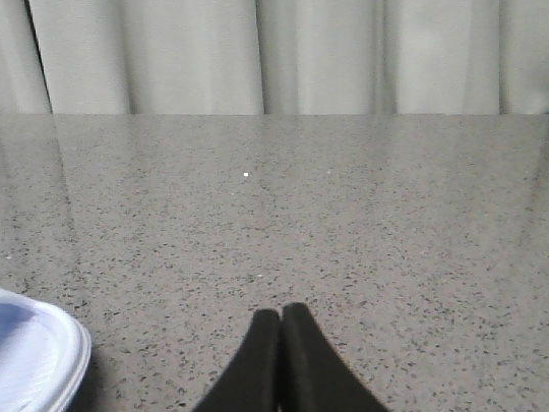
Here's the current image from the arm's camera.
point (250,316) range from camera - 0.26 meters
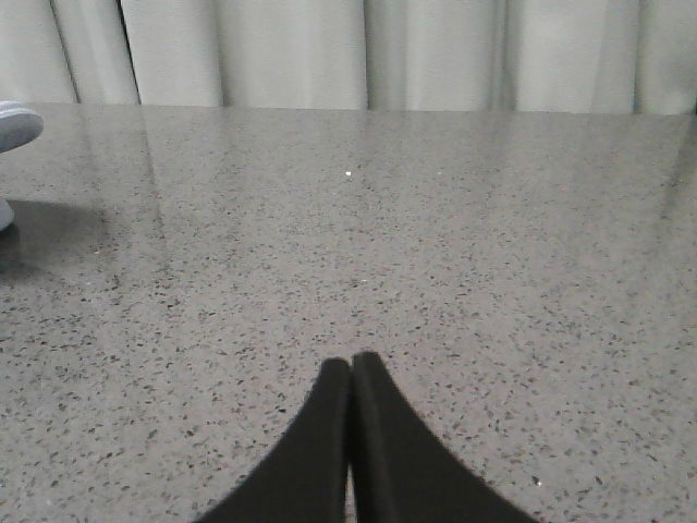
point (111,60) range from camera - 0.60 meters
